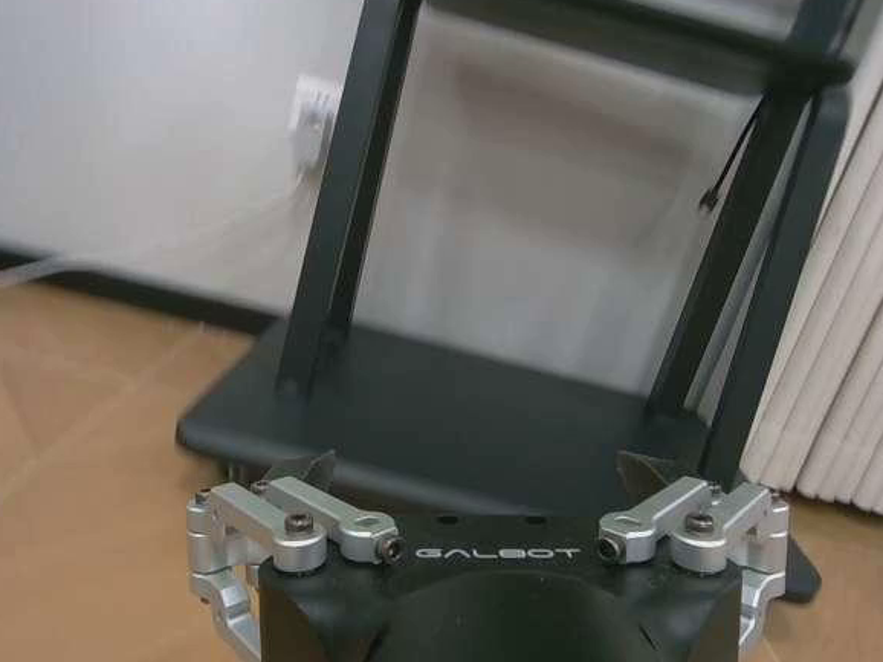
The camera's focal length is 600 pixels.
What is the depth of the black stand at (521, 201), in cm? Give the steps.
Real size ≈ 55.4 cm
Edges: (331, 142), (795, 287)
Apparent size = √((795 − 331)² + (287 − 142)²) = 486 px
Distance from the camera = focal length × real size / apparent size = 600 × 55.4 / 486 = 68.4 cm
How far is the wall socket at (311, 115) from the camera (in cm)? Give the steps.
Real size ≈ 13.8 cm
Edges: (299, 168), (321, 79)
Apparent size = √((321 − 299)² + (168 − 79)²) = 92 px
Distance from the camera = focal length × real size / apparent size = 600 × 13.8 / 92 = 90.0 cm
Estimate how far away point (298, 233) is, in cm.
97.6
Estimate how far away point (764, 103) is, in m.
0.795
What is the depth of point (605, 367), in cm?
104.5
